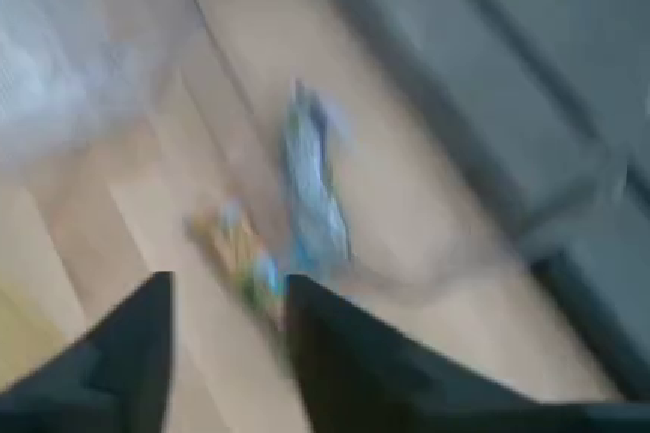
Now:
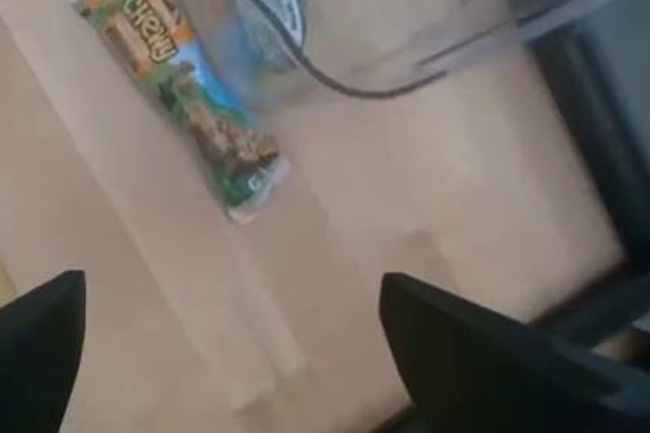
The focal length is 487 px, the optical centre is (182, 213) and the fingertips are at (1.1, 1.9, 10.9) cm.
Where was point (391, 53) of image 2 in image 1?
[413, 266]
